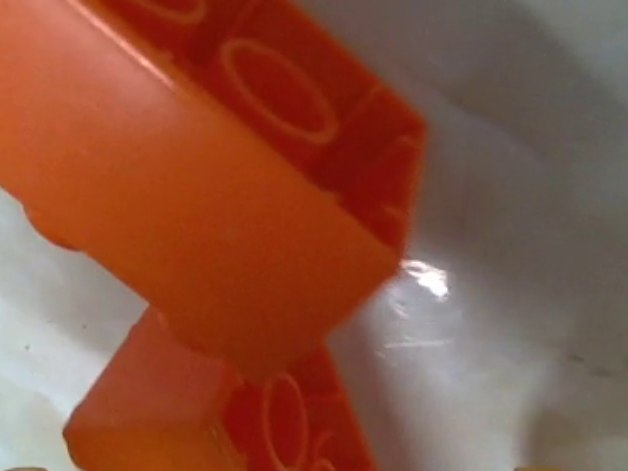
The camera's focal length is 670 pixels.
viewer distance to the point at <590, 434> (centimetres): 9.5
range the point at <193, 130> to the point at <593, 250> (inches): 2.1
